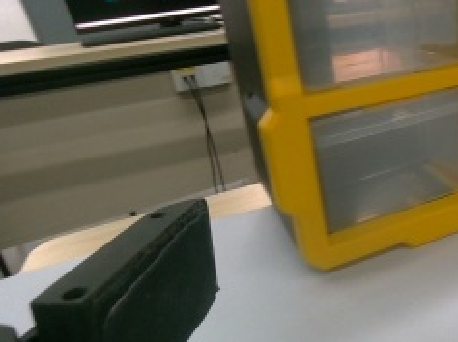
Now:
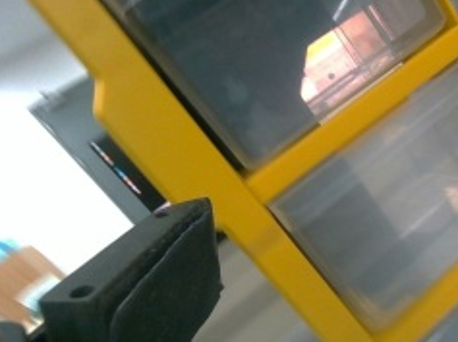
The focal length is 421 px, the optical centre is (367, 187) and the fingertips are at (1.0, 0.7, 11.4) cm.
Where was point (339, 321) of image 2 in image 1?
[285, 55]
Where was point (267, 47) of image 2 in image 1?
out of view
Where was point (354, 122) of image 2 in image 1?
out of view
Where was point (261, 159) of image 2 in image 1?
out of view
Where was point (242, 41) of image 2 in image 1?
out of view
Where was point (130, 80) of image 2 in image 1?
out of view
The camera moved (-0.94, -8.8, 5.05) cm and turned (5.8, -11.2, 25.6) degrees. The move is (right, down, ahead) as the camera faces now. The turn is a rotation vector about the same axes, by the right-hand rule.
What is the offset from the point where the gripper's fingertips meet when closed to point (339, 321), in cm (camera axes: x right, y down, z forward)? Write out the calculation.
Match in image 1: (285, 55)
Lens distortion: small
With the camera's turn undone = (285, 55) rotated by (-5.8, 11.2, -25.6) degrees = (329, 130)
Shift in y = 130 - 321 = -191 px
Pixels from centre = 130 - 187 = -57 px
Depth = (focal length × move down - pixels from centre × move ahead) / shift = (421 × (-8.8) - (-57) × 5.05) / (-191) = (-3704.8 - (-287.85)) / (-191) = -3416.95 / (-191) = 17.9 cm
Right of the camera = (x - centre x) × depth / focal length = (339 - 367) × 17.9 / 421 = -1.2 cm
Down from the camera = (y - centre y) × depth / focal length = (321 - 187) × 17.9 / 421 = 5.7 cm
From the fingertips = (right, down, depth) - fingertips = (-1.2, 5.7, 17.9) - (1.0, 0.7, 11.4) = (-2.2, 5.0, 6.5) cm
Would the fingertips close on that exact spot? no
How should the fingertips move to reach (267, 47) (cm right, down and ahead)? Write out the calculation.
Match in image 1: out of view, so can't triangulate
Estimated depth ≈ 16.9 cm
Right of the camera = (x - centre x) × depth / focal length = (267 - 367) × 16.9 / 421 = -4.0 cm
Down from the camera = (y - centre y) × depth / focal length = (47 - 187) × 16.9 / 421 = -5.6 cm
From the fingertips = (right, down, depth) - fingertips = (-4.0, -5.6, 16.9) - (1.0, 0.7, 11.4) = (-5.0, -6.3, 5.5) cm
Would the fingertips close on that exact spot? no
